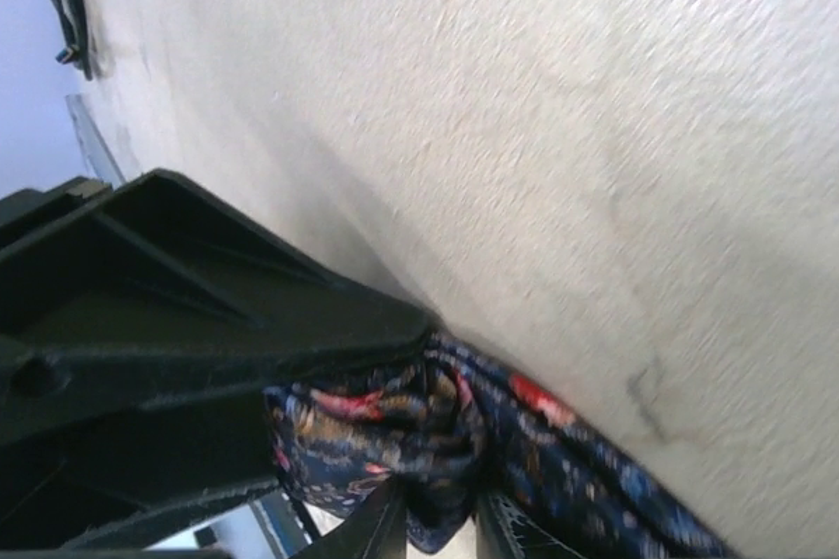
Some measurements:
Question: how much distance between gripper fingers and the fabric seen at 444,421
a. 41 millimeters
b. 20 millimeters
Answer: b.

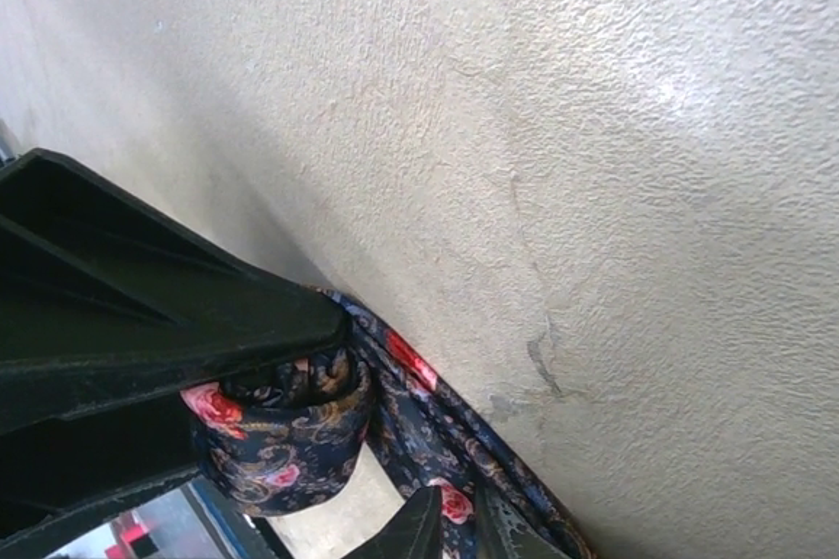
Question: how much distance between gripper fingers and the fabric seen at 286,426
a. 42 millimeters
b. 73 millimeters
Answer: a.

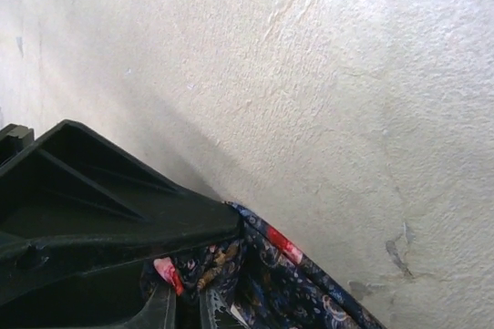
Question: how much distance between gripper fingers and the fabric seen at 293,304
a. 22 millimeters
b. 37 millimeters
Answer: b.

